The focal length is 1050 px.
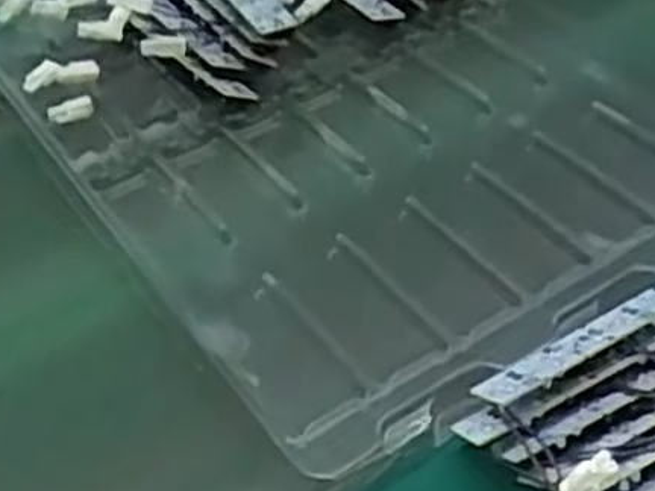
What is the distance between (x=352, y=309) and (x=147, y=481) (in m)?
0.119

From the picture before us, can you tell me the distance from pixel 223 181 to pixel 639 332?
0.249m

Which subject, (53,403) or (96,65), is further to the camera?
(96,65)

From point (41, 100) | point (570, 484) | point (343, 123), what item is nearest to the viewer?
point (570, 484)

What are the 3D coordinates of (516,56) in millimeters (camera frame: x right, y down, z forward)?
(118, -118, 645)

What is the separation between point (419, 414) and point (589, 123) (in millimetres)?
239

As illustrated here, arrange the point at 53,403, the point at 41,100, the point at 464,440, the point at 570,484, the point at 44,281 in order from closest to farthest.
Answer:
the point at 570,484
the point at 464,440
the point at 53,403
the point at 44,281
the point at 41,100

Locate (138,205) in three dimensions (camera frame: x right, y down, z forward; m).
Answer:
(-0.102, -0.022, 0.574)

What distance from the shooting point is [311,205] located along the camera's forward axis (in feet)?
1.831

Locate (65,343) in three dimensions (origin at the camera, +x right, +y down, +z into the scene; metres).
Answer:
(-0.126, 0.047, 0.512)

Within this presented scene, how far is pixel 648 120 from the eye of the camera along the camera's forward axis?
0.591 meters

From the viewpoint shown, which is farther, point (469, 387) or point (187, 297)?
point (187, 297)

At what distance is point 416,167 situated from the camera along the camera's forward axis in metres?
0.578

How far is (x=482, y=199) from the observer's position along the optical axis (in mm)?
537

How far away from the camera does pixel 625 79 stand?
24.18 inches

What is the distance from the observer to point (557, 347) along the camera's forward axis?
0.440m

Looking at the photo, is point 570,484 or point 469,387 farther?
point 469,387

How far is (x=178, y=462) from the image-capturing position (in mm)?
456

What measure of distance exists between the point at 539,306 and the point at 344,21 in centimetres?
28.3

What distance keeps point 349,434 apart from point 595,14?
0.349 meters

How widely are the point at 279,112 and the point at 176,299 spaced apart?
0.171 metres

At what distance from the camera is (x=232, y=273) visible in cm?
52.4

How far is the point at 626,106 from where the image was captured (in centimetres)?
59.9
